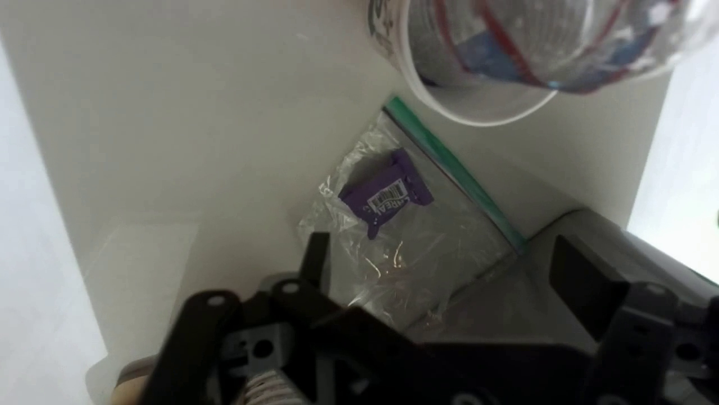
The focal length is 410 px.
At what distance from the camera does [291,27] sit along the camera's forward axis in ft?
0.873

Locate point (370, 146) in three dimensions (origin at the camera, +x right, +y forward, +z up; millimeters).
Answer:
(6, 312, 44)

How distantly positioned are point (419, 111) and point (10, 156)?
27.2 centimetres

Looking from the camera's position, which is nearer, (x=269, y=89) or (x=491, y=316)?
(x=269, y=89)

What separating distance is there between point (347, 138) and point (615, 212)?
0.280 m

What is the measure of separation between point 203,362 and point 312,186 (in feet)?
0.766

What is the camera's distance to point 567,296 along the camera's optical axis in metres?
0.147

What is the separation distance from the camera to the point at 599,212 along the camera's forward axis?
15.55 inches

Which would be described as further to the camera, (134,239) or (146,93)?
(134,239)

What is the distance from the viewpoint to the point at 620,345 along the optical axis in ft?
0.283

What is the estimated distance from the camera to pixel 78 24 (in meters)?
0.240

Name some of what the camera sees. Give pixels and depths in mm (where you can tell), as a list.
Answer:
- clear zip bag (437, 224)
- purple wrapper (386, 191): 306 mm

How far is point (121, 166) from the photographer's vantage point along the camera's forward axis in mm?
278

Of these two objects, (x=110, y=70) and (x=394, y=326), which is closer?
(x=110, y=70)

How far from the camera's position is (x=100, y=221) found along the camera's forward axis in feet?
0.951

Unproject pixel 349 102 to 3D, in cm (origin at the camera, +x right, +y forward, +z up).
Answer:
(-0.9, 29.5, 7.3)

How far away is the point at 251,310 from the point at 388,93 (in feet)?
0.727

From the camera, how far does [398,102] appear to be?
299 millimetres
